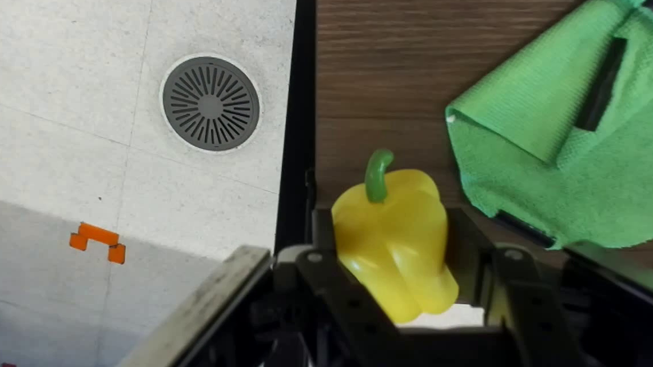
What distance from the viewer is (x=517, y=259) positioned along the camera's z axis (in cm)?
12.1

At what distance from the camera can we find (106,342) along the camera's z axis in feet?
4.536

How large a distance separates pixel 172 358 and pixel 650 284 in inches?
4.45

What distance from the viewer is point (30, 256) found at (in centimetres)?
124.3

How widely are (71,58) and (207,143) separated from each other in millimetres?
359

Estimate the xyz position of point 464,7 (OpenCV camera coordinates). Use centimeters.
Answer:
(7.2, -9.2, 22.1)

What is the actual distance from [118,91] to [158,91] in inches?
3.87

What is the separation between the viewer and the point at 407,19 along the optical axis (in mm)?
225

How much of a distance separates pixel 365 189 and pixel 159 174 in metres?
1.046

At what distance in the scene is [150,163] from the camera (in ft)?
3.569

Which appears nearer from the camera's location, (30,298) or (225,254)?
(225,254)

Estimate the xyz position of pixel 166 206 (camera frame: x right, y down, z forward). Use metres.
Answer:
(-0.437, 0.064, 1.143)

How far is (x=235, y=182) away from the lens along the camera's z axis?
1.101 meters

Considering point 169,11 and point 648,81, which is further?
point 169,11

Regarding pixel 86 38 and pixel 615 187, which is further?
pixel 86 38

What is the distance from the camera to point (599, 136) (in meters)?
0.233

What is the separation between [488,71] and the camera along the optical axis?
0.235 metres

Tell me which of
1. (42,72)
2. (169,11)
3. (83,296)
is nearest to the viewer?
(169,11)

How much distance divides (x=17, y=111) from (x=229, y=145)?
0.532 metres

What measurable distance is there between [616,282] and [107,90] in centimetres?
110.9

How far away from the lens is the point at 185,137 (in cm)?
104.9

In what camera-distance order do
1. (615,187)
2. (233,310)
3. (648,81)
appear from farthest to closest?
(615,187) > (648,81) > (233,310)

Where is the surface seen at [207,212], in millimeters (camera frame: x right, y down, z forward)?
(-325, 81, 1145)
